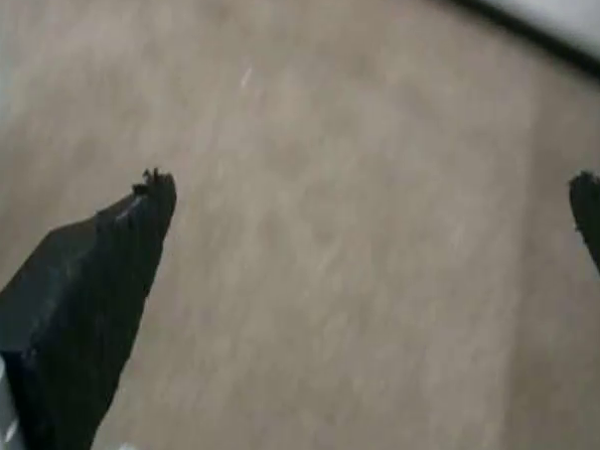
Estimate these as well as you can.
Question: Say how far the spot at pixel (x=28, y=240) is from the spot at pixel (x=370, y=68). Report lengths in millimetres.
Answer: about 530 mm

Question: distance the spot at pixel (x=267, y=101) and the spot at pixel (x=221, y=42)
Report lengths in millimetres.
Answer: about 123 mm

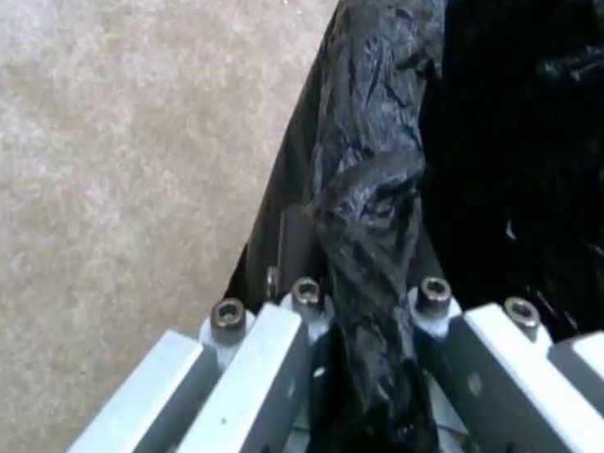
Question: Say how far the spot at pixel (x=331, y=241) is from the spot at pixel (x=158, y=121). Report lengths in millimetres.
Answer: about 442 mm

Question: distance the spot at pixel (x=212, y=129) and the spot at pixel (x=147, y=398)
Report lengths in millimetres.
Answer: about 470 mm

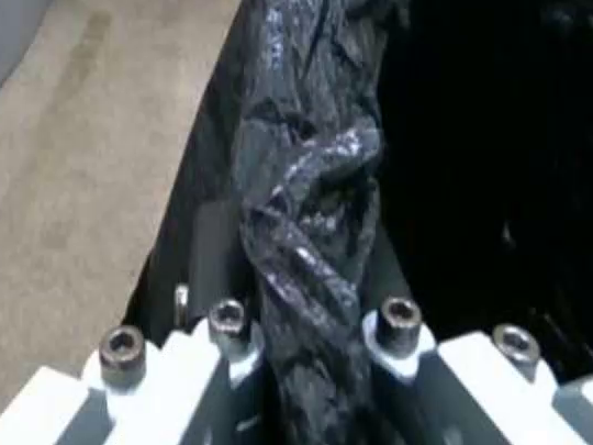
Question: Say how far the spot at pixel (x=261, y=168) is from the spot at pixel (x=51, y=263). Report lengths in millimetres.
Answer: about 572 mm

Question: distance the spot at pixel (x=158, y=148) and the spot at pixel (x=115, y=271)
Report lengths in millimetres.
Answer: about 195 mm

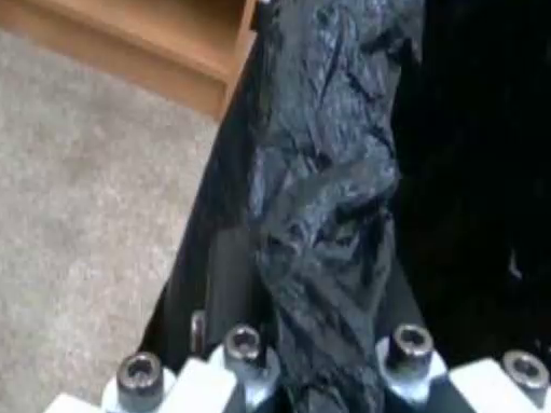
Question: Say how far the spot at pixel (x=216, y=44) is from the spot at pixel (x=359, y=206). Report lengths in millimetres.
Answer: about 767 mm

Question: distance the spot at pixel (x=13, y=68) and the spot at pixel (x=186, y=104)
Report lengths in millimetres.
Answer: about 252 mm

